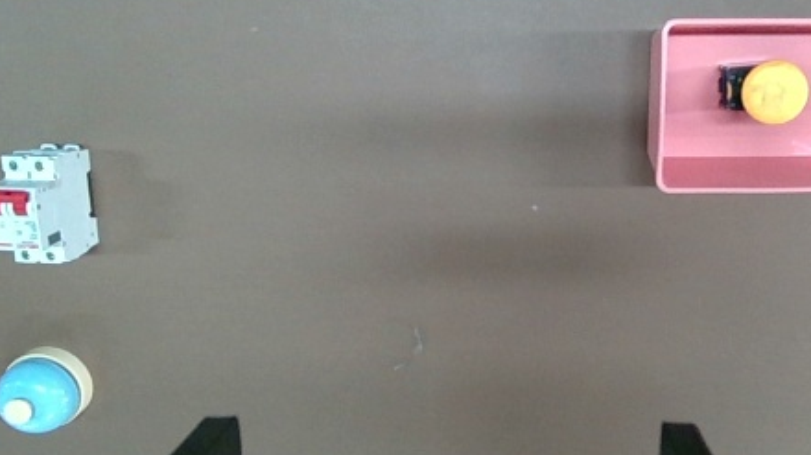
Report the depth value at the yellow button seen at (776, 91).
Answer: 42.7 centimetres
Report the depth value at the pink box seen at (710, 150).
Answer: 52.0 centimetres
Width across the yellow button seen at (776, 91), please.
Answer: 3.9 centimetres
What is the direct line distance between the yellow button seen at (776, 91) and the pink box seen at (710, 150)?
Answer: 9.9 centimetres
